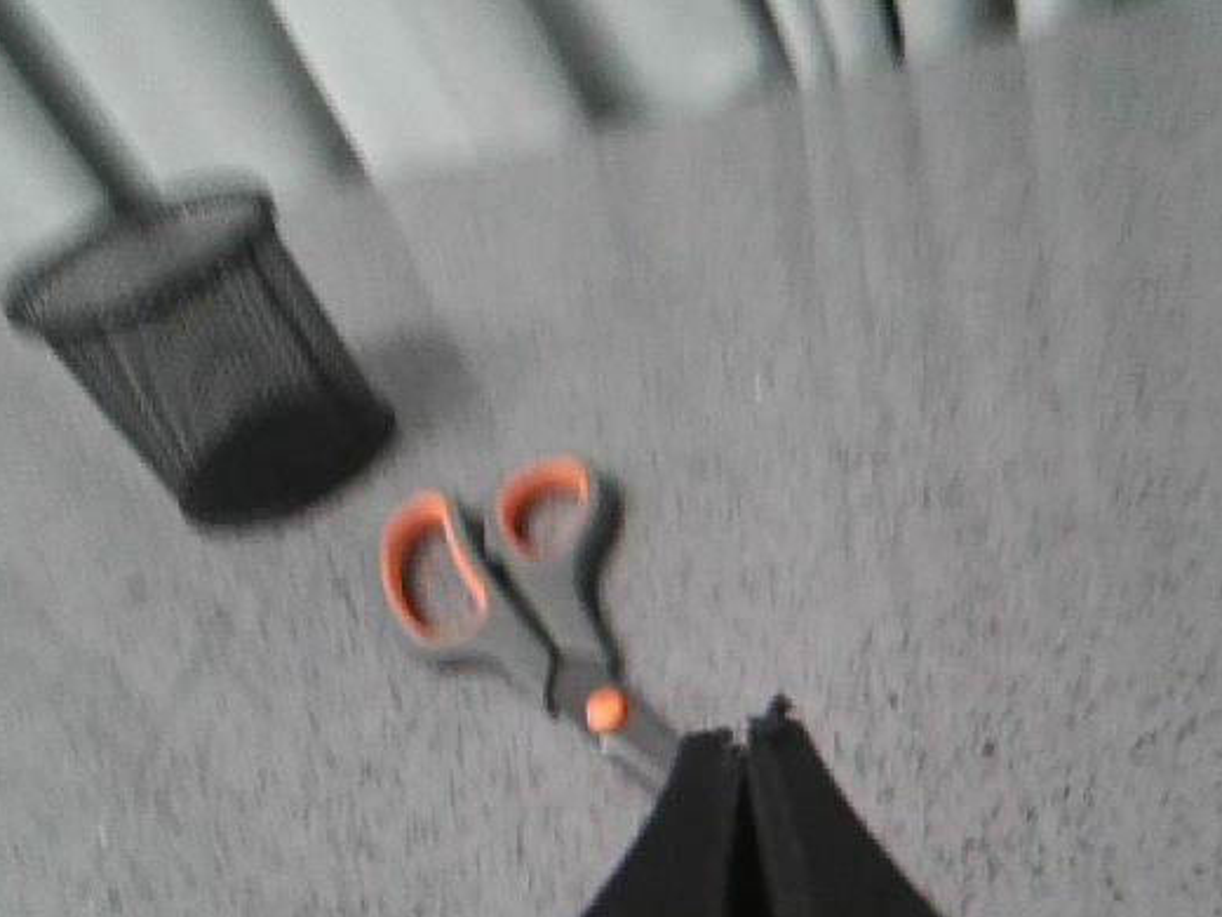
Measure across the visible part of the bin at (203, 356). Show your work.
True size: about 7.8 cm
Edges: (109, 419), (313, 296)
Size in pixels = sqrt((313 - 109)^2 + (419 - 296)^2) = 238 px
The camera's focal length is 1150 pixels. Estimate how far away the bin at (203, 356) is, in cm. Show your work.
Depth = focal length * true size / size in pixels = 1150 * 7.8 / 238 = 37.7 cm
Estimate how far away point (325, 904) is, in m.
0.279
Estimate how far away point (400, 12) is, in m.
0.577
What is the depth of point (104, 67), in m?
0.608
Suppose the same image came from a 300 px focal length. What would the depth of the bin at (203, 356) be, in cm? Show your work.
Depth = focal length * true size / size in pixels = 300 * 7.8 / 238 = 9.8 cm
